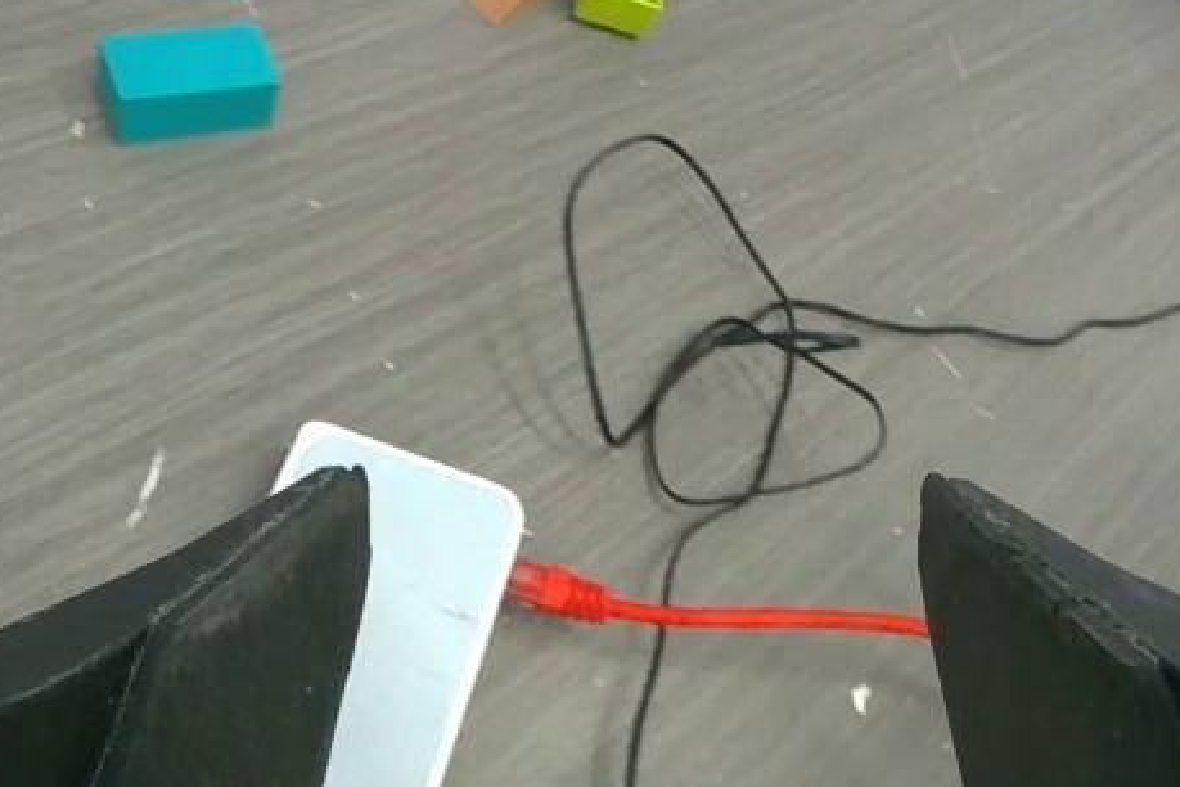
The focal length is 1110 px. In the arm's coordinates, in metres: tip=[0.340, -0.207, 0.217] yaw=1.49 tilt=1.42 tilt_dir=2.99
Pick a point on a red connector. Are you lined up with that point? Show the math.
Red connector: at (551, 587)
Where the gripper would land if lowered vertically: (385, 747)
Offset right in the picture: about 0.043 m
Offset up in the picture: about 0.050 m
Picture right, in the arm's axes = (cos(yaw), sin(yaw)) = (cos(1.49), sin(1.49)) = (0.081, 0.997)
Picture up, in the arm's axes = (-sin(yaw), cos(yaw)) = (-0.997, 0.081)
Move = offset right * picture right + offset up * picture up = 0.043 * (0.081, 0.997) + 0.050 * (-0.997, 0.081) = (-0.046, 0.047) m
Target = tip + move = (0.340, -0.207) + (-0.046, 0.047) = (0.294, -0.160) m
Length of the move = sqrt((-0.046)^2 + 0.047^2) = 0.066 m
Lined up (within 0.02 m)? 0.066 >= 0.02, so no
